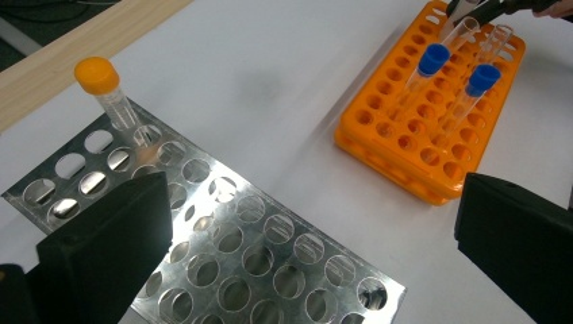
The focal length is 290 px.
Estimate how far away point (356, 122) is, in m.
0.265
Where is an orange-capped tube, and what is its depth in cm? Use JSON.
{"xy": [96, 74], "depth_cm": 16.6}
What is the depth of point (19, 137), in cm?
28.0
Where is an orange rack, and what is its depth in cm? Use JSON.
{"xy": [388, 143], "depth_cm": 25.7}
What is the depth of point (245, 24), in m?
0.378
